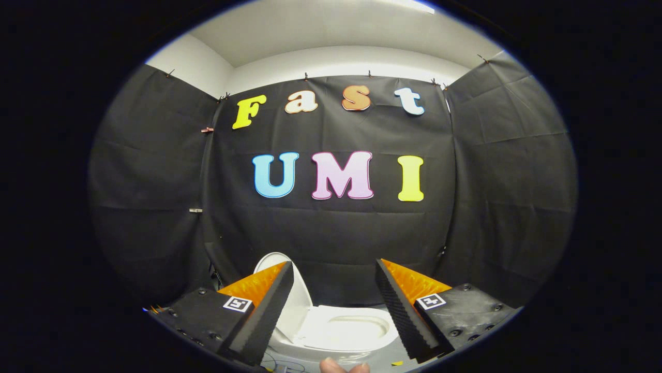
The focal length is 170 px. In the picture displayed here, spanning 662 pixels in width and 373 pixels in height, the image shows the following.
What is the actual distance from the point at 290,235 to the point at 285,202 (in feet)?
0.792

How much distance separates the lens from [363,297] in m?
0.946

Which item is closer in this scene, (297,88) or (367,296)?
(367,296)

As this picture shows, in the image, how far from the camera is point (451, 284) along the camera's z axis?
77.7 centimetres

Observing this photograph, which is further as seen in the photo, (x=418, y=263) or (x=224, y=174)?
(x=224, y=174)

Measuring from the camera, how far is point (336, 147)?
1.002 metres

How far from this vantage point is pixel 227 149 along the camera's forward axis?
41.88 inches

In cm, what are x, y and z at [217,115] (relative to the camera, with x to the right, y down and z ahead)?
(-107.4, -81.7, 110.9)

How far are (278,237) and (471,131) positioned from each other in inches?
57.39

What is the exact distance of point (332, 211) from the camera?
3.205ft

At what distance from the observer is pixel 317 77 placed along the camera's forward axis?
1039mm

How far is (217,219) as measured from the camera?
1033mm

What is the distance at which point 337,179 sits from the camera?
98.6cm

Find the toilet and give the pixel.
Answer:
[336, 331]

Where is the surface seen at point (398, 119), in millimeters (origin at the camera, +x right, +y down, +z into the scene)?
(414, -554, 966)

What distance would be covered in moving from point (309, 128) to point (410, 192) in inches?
30.95

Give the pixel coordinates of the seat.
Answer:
(357, 340)

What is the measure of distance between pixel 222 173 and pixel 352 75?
130.9 cm
